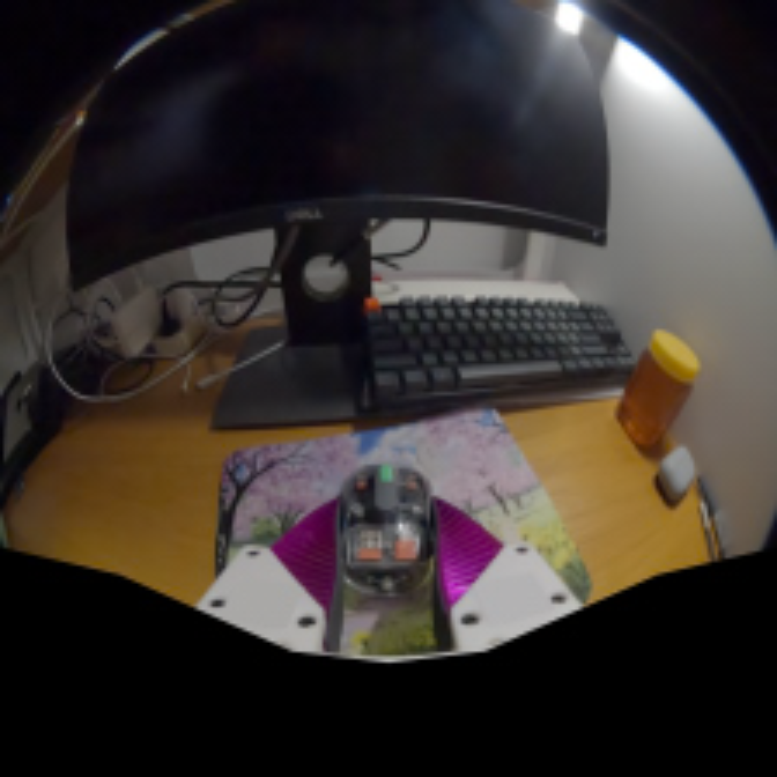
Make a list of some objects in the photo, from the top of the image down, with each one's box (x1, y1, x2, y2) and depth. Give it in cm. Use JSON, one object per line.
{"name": "black cable", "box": [212, 225, 298, 330], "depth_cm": 23.4}
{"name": "white power adapter", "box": [153, 288, 208, 357], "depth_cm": 39.0}
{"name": "black keyboard", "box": [364, 298, 635, 409], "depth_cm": 27.9}
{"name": "floral mouse pad", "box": [215, 409, 590, 656], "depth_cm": 25.0}

